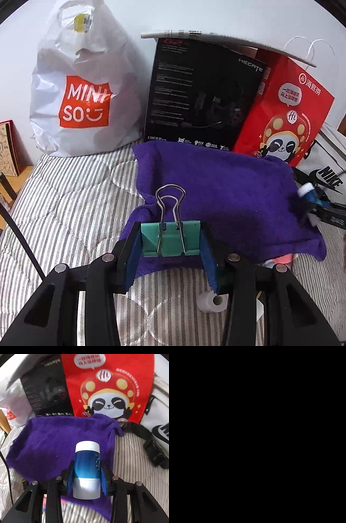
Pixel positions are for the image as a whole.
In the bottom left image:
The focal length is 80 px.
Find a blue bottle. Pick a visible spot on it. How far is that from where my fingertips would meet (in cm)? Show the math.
Where the fingertips would meet: at (88, 464), depth ~ 12.9 cm
Blue bottle: at (87, 465), depth ~ 9.5 cm
Forward = object depth - fingertip depth = 9.5 - 12.9 = -3.4 cm
Right of the fingertips ~ -0.1 cm
Down from the fingertips ~ -0.8 cm
Total distance = sqrt(forward**2 + right**2 + down**2) = sqrt((-3.4)**2 + (-0.1)**2 + (-0.8)**2) = 3.5 cm
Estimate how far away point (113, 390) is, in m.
0.16
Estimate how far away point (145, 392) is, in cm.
13.3
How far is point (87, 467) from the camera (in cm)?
9.3
